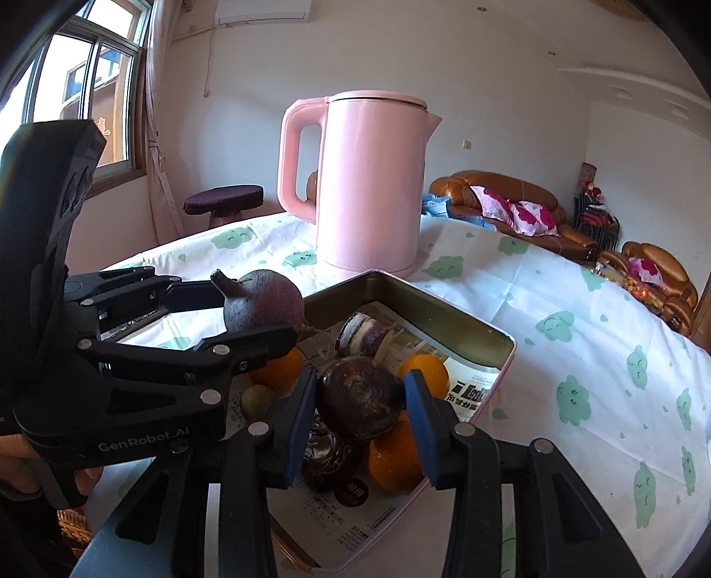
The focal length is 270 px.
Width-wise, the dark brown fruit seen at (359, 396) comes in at 0.038 meters.
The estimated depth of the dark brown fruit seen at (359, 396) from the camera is 0.111 meters.
